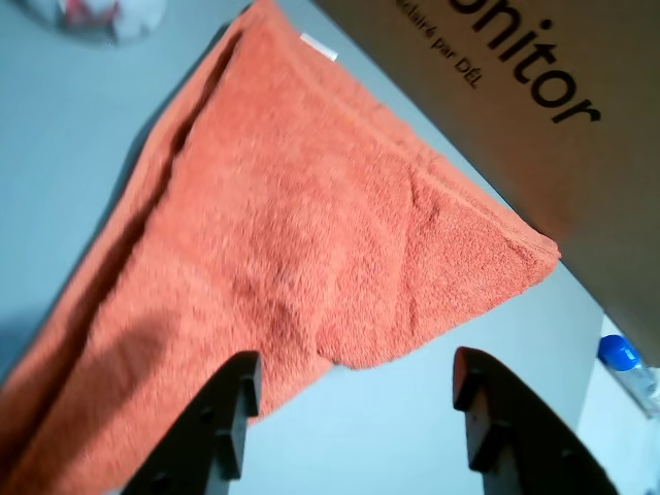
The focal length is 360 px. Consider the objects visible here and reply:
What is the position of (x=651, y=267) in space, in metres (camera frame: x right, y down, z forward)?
(0.299, -0.003, 0.301)

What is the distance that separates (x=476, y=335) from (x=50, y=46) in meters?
0.340

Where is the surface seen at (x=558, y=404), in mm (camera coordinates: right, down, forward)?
(225, 117, 314)

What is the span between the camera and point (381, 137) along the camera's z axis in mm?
259

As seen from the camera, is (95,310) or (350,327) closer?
(95,310)

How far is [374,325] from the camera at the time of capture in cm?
21.2

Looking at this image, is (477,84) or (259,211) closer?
(259,211)

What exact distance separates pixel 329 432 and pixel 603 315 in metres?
0.334

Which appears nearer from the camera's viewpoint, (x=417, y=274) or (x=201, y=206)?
(x=201, y=206)

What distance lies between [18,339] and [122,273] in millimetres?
59

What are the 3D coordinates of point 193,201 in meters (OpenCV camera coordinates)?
(-0.056, -0.036, 0.184)

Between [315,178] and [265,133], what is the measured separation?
42mm

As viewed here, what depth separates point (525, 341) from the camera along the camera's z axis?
308mm

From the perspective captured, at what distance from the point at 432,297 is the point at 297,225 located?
11.7 cm

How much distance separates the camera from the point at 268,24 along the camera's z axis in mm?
244

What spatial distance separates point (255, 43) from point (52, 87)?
119 mm

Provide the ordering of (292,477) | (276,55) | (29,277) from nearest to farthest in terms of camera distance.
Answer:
(29,277) → (292,477) → (276,55)

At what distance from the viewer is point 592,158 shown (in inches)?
10.27

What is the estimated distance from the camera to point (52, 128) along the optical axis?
0.186 metres

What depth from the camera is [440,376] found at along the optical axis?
10.35 inches

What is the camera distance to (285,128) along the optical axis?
22.4 cm

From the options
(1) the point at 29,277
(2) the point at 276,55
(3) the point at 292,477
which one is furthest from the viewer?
(2) the point at 276,55

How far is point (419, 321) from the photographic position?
0.771 feet
